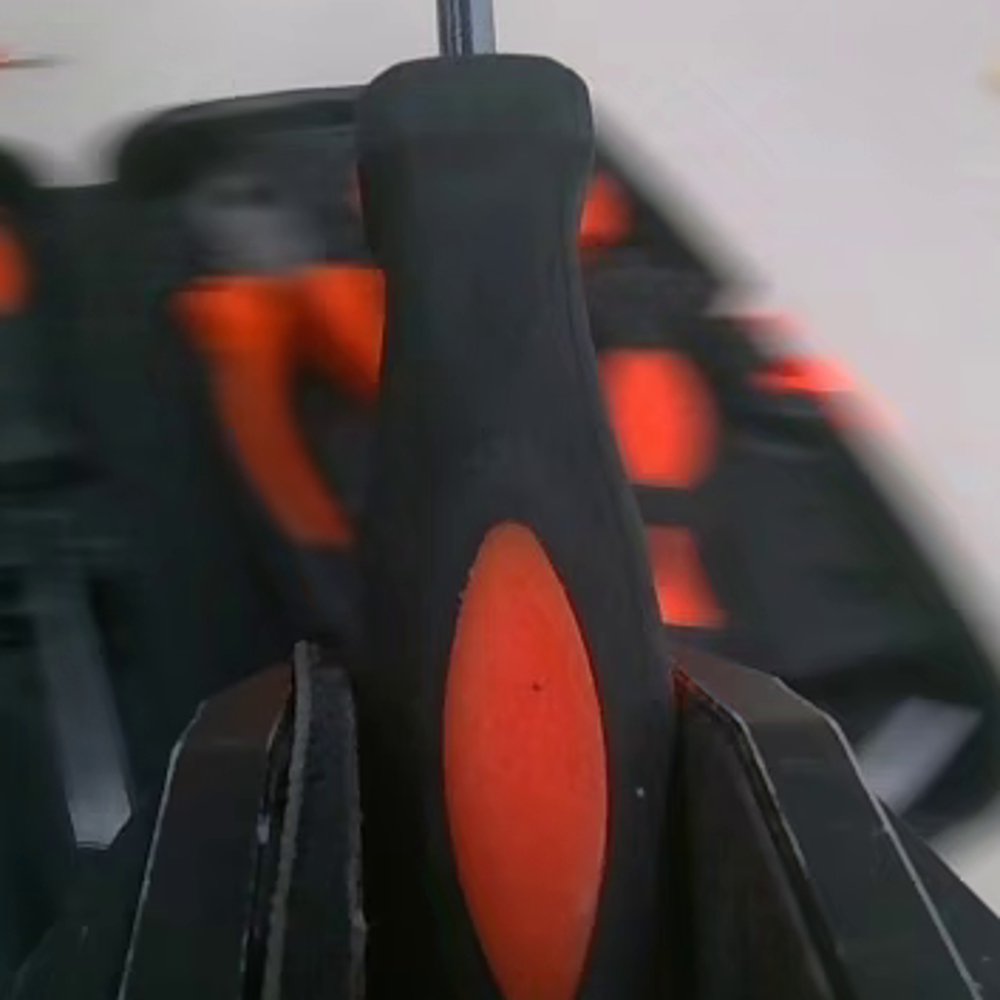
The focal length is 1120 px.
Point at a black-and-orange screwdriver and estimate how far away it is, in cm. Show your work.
Position in the image: (508, 451)
Edge pixels: (364, 646), (661, 631)
Apparent size = sqrt((661 - 364)^2 + (646 - 631)^2) = 297 px
Actual size ≈ 2.2 cm
Distance from the camera = focal length * actual size / apparent size = 1120 * 2.2 / 297 = 8.3 cm
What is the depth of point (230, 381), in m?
0.257
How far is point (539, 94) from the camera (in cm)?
10.1
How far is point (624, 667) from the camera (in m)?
0.078
